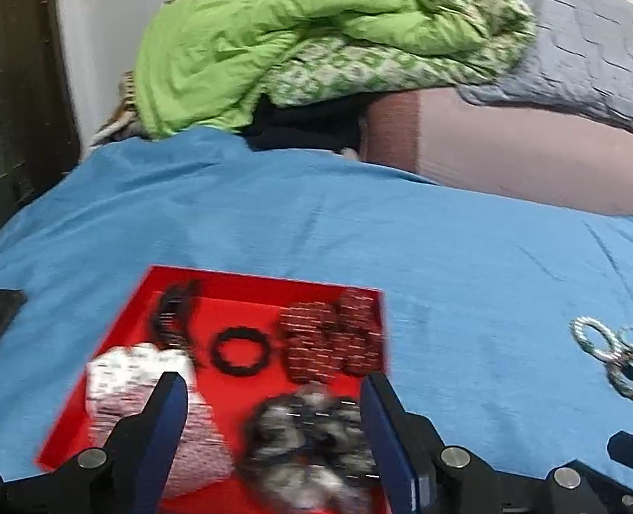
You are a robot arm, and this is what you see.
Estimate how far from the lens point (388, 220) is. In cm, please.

56.5 cm

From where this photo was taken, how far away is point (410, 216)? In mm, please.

582 mm

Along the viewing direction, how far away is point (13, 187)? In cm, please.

81.0 cm

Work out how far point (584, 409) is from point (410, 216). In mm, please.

371 mm

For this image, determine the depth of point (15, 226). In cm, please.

50.7 cm

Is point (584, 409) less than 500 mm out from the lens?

yes

